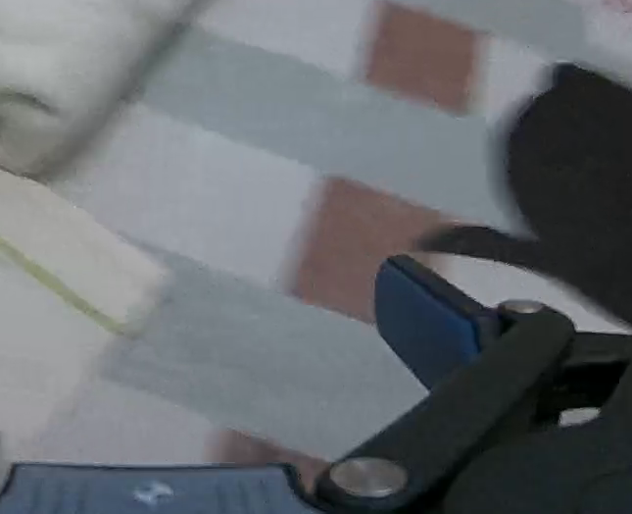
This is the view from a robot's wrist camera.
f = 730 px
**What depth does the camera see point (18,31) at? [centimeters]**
27.3 centimeters

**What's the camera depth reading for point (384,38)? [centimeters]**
40.3 centimeters

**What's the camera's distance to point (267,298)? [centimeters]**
31.8 centimeters

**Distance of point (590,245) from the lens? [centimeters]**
36.7 centimeters

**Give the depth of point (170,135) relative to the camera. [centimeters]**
34.5 centimeters

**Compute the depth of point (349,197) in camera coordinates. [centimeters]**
35.0 centimeters

